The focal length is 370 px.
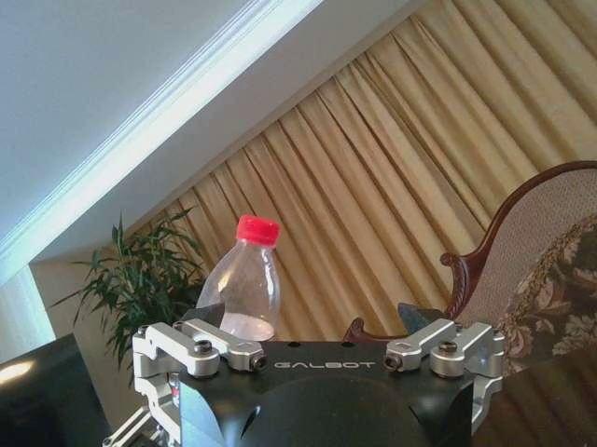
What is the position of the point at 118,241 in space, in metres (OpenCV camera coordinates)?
(-1.063, 0.100, 2.186)

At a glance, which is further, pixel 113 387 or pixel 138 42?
pixel 113 387

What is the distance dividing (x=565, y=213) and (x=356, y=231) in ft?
3.92

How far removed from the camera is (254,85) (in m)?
2.09

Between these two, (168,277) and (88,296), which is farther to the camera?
(88,296)

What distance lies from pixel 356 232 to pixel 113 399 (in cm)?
207.4

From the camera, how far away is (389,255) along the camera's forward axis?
236.7 cm

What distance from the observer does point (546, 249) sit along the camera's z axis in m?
1.40

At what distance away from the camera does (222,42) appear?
75.73 inches

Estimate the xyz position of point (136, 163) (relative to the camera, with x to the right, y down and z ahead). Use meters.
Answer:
(-0.951, -0.373, 2.189)

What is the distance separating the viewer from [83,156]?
7.314ft

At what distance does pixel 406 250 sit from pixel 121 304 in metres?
1.80

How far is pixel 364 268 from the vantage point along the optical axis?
2.44 m

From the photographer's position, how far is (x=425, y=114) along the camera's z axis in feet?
7.61

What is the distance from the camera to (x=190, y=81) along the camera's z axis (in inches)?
79.38

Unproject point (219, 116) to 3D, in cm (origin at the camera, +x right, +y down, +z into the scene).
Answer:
(-45.1, -65.5, 219.8)

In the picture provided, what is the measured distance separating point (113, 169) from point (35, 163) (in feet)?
1.32

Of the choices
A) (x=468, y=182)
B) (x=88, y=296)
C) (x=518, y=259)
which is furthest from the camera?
(x=88, y=296)

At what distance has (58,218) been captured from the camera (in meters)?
2.42

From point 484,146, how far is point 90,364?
299.3 centimetres

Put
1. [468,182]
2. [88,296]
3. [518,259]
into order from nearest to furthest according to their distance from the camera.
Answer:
1. [518,259]
2. [468,182]
3. [88,296]

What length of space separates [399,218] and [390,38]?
1.21 metres

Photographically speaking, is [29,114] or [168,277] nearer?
[29,114]
